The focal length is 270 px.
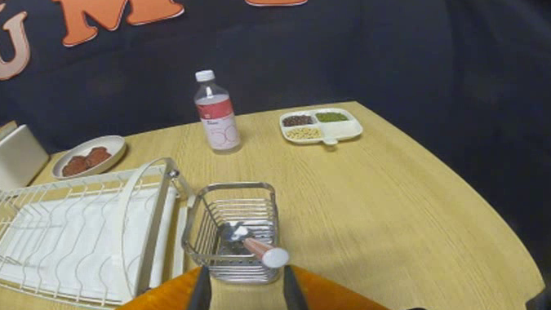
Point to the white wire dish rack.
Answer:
(66, 239)

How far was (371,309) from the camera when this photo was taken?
9.1cm

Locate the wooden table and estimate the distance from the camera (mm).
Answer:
[400, 242], 291 mm

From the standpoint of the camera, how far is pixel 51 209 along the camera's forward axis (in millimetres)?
382

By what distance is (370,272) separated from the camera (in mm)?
260

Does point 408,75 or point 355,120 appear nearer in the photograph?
point 355,120

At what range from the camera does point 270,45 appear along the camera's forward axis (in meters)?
0.697

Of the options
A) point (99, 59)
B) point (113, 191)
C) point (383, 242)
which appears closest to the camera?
point (383, 242)

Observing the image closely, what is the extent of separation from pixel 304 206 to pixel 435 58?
31.78 inches

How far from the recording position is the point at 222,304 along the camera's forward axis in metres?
0.232

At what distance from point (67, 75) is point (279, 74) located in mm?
669

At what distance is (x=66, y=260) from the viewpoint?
0.899 ft

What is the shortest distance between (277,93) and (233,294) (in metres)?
0.668

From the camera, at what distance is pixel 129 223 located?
0.351 metres

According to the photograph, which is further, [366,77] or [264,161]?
[366,77]

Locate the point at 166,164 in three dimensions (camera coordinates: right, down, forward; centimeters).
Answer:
(-14.3, 1.2, 33.1)

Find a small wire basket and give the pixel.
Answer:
(234, 230)

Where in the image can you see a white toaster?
[8, 160]

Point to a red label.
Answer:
(217, 113)

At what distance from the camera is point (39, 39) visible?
1.694 ft

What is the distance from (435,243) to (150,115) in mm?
812

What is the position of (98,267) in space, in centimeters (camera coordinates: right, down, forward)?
(-23.3, 17.0, 26.9)
